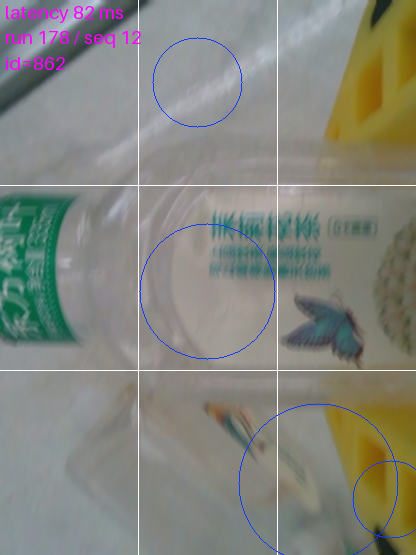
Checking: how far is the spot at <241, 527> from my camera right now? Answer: About 13.1 cm
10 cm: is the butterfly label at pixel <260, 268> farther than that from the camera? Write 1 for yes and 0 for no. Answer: 0
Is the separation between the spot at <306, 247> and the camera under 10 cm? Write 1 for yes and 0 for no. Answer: 1
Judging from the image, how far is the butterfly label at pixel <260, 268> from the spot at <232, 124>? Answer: About 11.5 cm
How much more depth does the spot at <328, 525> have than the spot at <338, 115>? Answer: About 6.8 cm
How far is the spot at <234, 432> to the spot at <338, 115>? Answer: About 11.6 cm
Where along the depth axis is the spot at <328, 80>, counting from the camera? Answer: About 14.3 cm
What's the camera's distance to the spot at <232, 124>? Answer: About 15.1 cm
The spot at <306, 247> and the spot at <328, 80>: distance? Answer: About 12.2 cm
